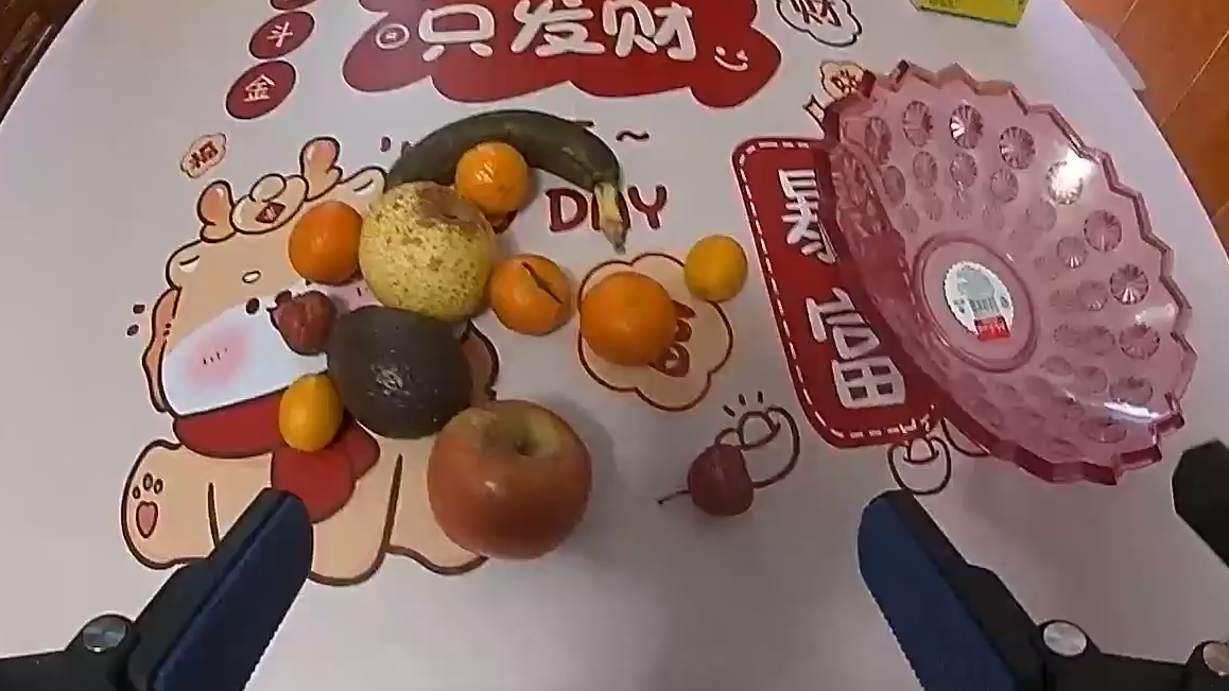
> Please work out how wide the red apple seen at (507,465) is.
roughly 65mm
> narrower than 100mm, the dark avocado seen at (396,364)? (Y/N)
Y
> I need to know which of the pink plastic fruit bowl seen at (1003,264) and the dark avocado seen at (396,364) is farther from the camera.
the pink plastic fruit bowl
